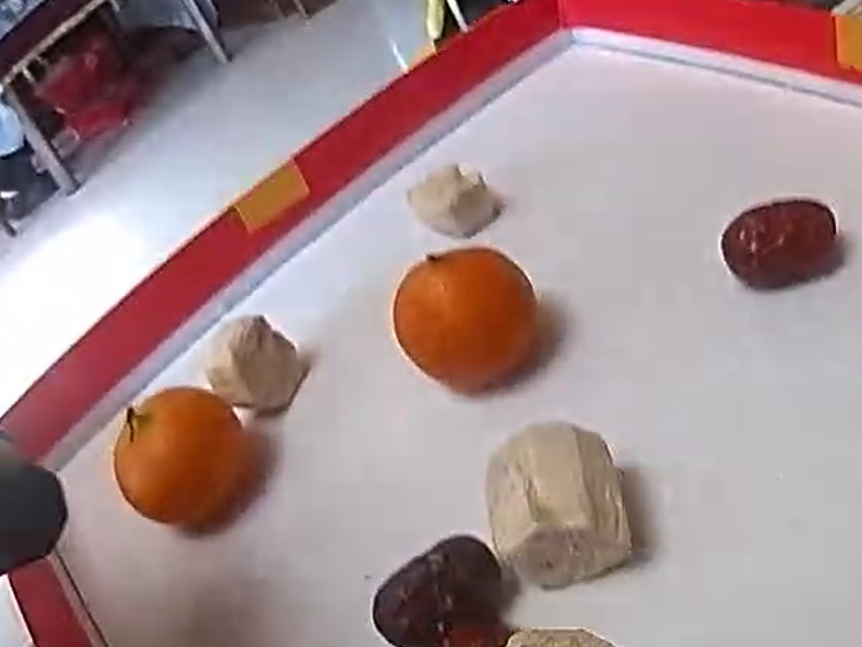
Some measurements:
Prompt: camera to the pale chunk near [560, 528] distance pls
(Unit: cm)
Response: 17 cm

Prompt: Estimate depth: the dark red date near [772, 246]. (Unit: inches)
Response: 8 in

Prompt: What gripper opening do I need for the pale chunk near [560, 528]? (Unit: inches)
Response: 1 in

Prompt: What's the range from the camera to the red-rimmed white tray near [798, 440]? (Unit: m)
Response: 0.19 m

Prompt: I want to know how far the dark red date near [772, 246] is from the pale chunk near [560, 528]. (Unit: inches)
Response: 4 in

